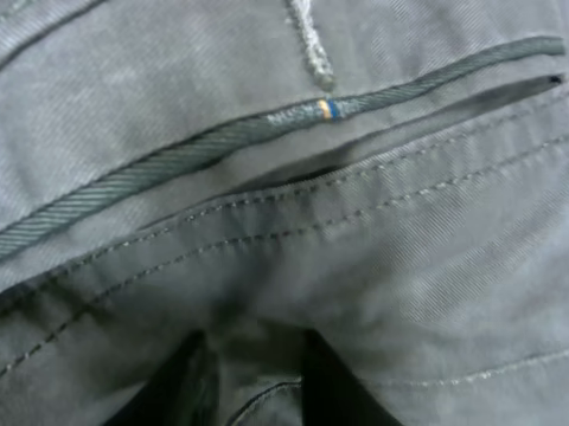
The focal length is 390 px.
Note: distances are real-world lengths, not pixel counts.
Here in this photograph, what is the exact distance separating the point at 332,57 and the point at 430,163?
0.106 ft

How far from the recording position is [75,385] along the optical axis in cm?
7.9

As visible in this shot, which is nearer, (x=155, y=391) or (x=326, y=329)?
(x=155, y=391)

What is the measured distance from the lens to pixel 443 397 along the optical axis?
9.7cm

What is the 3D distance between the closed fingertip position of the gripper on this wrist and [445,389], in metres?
0.048

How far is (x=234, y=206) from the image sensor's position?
0.084 m

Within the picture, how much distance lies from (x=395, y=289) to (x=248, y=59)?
0.060 m

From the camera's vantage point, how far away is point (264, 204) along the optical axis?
8.6cm

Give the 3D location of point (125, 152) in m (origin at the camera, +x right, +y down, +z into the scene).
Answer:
(-0.031, -0.012, 0.071)

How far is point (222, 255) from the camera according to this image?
0.084 m

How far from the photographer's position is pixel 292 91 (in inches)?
3.11

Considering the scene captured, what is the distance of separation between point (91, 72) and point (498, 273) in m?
0.102

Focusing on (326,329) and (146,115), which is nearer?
(146,115)

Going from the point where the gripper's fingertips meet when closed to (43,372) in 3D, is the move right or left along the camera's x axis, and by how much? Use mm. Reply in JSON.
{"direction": "left", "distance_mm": 43}

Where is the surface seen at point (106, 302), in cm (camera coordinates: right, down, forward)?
(-3.9, 1.9, 8.0)

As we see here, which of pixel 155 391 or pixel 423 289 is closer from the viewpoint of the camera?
pixel 155 391

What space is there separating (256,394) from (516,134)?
0.288 feet

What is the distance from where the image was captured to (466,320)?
0.095 meters

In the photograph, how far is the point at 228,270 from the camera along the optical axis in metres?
0.085

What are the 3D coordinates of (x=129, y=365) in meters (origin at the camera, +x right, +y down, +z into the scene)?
(-0.034, 0.034, 0.083)

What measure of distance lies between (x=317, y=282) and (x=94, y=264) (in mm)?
49

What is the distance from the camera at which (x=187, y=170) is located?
0.077 m

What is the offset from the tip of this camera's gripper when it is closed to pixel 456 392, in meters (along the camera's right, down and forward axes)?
(0.050, 0.010, 0.003)
